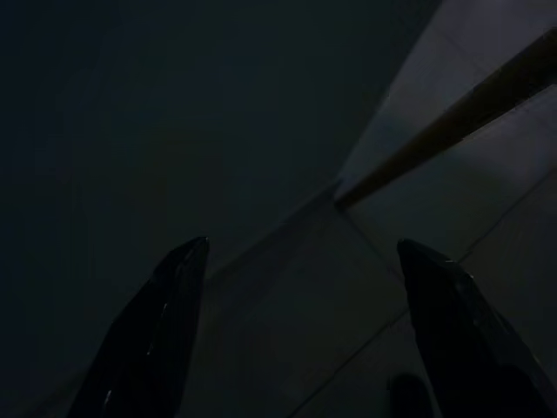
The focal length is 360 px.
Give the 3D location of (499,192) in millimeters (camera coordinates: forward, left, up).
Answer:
(834, -515, 36)

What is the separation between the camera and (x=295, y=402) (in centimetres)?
64.4

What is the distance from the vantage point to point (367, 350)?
0.690 m

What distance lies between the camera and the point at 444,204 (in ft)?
2.635

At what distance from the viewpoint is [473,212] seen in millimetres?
814

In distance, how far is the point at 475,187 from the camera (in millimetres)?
828

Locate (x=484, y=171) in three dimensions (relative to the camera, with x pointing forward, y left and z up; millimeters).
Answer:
(840, -483, 86)

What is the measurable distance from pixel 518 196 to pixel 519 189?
0.018 meters

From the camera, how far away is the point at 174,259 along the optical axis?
103 mm

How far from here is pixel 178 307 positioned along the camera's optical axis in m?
0.080

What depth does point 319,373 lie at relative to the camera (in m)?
0.664

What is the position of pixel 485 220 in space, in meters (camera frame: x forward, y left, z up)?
(0.813, -0.469, -0.029)

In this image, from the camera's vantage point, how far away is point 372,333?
69.9 centimetres
